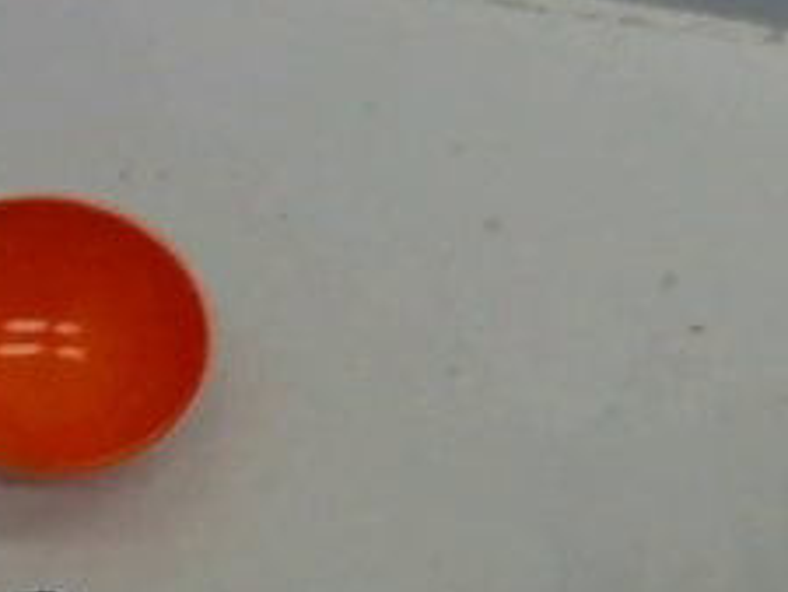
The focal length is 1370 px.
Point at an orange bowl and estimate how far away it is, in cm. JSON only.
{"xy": [40, 317], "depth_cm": 51.5}
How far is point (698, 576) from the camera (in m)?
0.589
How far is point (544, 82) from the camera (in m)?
0.685
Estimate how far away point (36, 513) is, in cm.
50.6
